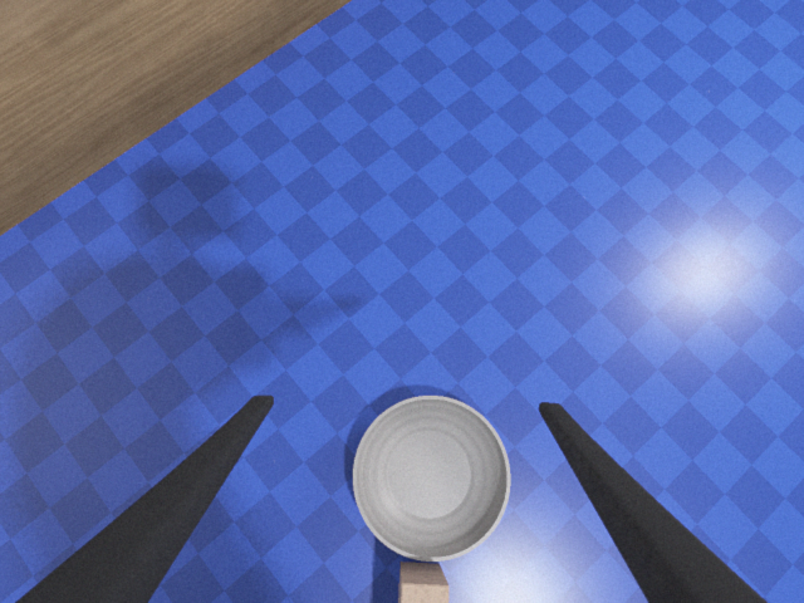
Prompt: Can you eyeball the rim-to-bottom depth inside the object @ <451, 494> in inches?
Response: 1.1

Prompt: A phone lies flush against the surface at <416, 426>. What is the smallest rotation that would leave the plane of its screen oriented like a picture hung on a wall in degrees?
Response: 60

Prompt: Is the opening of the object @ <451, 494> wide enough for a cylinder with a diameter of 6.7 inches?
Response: no

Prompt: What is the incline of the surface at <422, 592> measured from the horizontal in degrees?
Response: 2

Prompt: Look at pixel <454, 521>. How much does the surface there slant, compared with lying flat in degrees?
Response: 32

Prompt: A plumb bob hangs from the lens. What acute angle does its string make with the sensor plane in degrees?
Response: 74

